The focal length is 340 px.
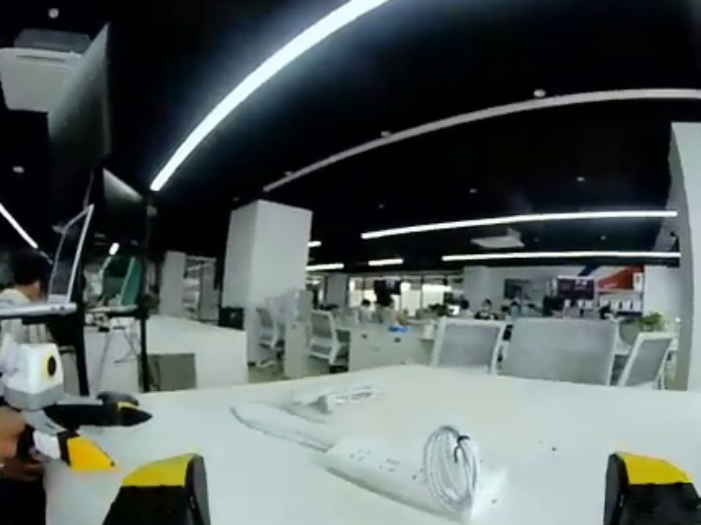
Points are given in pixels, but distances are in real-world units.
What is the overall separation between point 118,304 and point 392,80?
2.416 m

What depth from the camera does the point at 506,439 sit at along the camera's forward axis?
0.448m

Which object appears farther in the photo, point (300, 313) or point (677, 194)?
point (300, 313)

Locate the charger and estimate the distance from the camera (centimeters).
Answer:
(325, 398), 62.9 centimeters

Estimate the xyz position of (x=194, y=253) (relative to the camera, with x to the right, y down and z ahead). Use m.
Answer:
(-2.725, -0.228, 5.616)

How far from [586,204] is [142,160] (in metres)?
5.808

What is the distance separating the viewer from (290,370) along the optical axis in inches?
155.73

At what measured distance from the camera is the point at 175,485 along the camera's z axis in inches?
3.05

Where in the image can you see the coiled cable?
(450,463)

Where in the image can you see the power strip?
(372, 458)

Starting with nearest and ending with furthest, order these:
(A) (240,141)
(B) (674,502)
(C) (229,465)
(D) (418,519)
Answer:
1. (B) (674,502)
2. (D) (418,519)
3. (C) (229,465)
4. (A) (240,141)

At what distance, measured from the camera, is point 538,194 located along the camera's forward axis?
12.317 feet

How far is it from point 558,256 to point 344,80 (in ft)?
11.947

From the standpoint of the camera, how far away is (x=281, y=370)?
4256 millimetres

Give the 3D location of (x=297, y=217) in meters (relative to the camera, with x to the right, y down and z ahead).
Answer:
(-0.823, -0.699, 5.278)

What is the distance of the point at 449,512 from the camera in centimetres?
25.5

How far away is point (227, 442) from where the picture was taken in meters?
0.441

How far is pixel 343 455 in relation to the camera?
36.8 cm

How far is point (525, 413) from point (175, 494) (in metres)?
0.684
